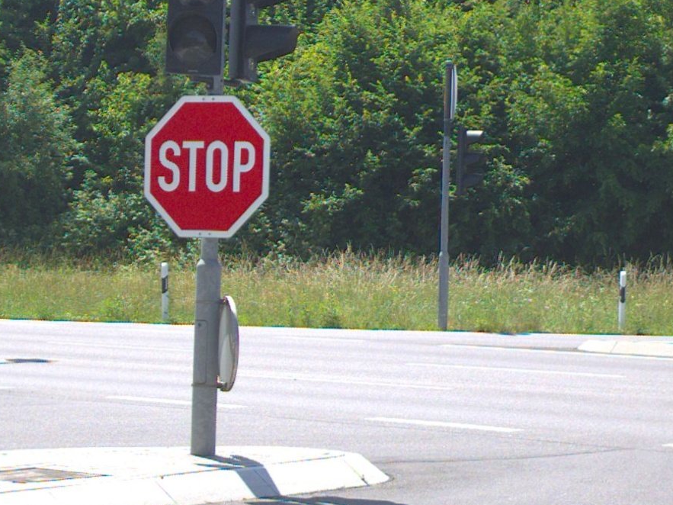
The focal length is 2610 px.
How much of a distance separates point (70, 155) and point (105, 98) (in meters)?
2.52

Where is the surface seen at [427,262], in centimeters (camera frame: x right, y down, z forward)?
(169, 19, 4845)

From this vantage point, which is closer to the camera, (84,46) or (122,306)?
(122,306)

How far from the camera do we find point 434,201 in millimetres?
58352

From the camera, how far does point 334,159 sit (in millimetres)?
60132

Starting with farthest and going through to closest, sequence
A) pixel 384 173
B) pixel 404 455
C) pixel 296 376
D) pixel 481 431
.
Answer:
pixel 384 173 → pixel 296 376 → pixel 481 431 → pixel 404 455

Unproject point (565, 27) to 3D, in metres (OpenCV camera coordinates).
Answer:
(5.37, -5.24, 61.33)

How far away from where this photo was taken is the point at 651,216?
5929 cm

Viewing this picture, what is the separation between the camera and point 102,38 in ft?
217

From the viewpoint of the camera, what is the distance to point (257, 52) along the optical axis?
6807cm

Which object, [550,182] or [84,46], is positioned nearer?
[550,182]

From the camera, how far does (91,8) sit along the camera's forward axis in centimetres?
6540

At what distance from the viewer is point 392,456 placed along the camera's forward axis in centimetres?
1902

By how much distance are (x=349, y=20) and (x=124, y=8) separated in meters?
6.27

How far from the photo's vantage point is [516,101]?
2346 inches

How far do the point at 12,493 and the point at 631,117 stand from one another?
46.2 m

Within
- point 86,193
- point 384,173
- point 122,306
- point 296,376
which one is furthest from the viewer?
point 86,193

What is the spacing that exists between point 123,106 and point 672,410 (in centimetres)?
4037

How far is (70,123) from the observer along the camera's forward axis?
63.3 metres

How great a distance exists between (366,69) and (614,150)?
6043 millimetres

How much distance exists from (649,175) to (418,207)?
5.46 meters

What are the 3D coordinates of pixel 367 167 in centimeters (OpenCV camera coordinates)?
(72, -193, 6006)
